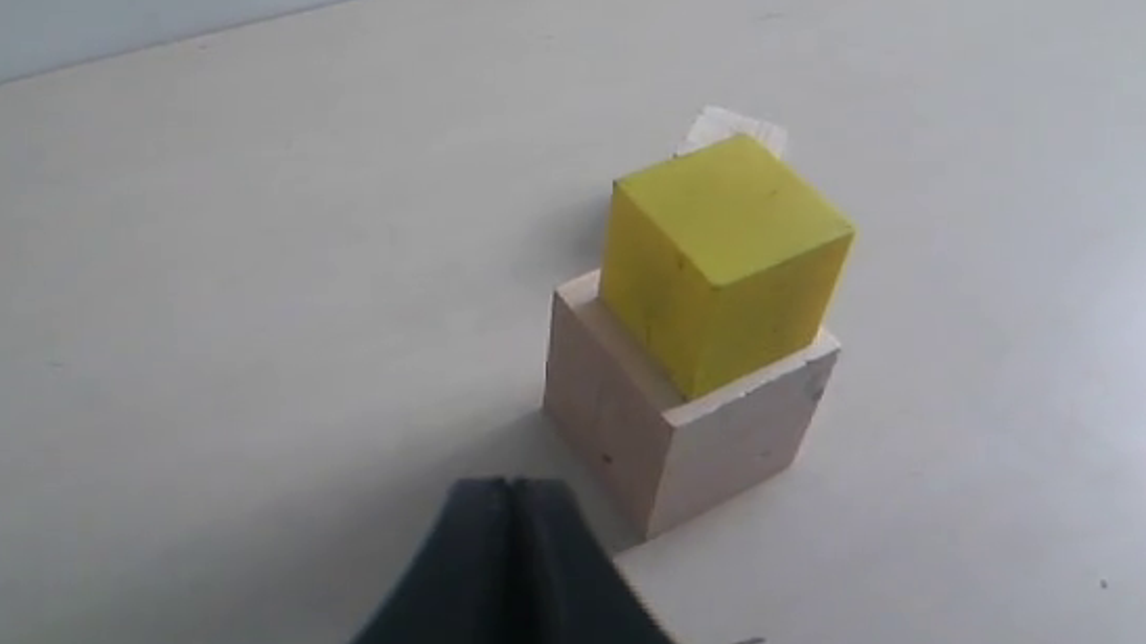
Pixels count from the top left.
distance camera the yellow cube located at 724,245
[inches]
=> 13.2
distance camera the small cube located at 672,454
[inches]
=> 14.7
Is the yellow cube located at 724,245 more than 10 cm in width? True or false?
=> False.
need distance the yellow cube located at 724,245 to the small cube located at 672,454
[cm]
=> 8.5
